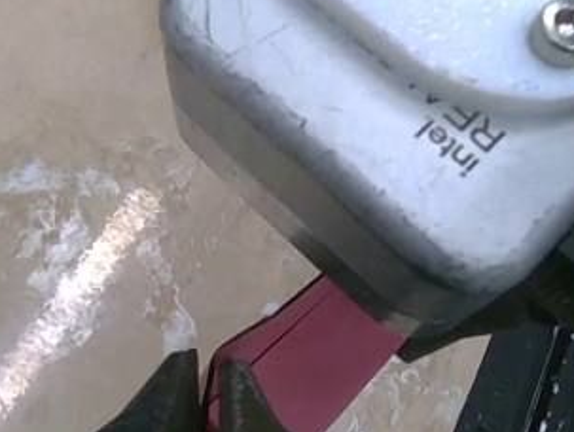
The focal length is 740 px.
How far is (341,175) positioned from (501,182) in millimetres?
13

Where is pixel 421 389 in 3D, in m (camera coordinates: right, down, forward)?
(0.067, 0.086, 0.367)

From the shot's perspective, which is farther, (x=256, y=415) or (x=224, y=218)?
(x=224, y=218)

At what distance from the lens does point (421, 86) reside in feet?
0.208

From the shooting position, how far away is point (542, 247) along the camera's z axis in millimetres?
62

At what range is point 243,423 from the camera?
0.338 feet

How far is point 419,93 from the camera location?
0.064 meters

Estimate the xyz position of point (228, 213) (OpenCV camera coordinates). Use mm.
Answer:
(-30, -1, 374)

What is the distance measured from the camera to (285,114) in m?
0.063

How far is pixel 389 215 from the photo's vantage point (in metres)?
0.061

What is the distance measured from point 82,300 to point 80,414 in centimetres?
5.1

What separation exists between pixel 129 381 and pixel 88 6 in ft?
0.673

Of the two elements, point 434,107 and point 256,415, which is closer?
point 434,107

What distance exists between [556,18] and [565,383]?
0.369 meters

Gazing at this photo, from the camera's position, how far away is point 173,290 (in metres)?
0.348

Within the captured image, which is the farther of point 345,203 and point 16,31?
point 16,31

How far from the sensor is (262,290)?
14.26 inches

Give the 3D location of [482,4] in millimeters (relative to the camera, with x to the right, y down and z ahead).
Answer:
(16, -17, 63)

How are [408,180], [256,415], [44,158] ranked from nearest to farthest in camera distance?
[408,180]
[256,415]
[44,158]

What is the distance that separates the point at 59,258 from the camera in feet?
1.103

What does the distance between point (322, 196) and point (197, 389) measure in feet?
0.315

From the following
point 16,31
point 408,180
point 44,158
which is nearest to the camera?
point 408,180
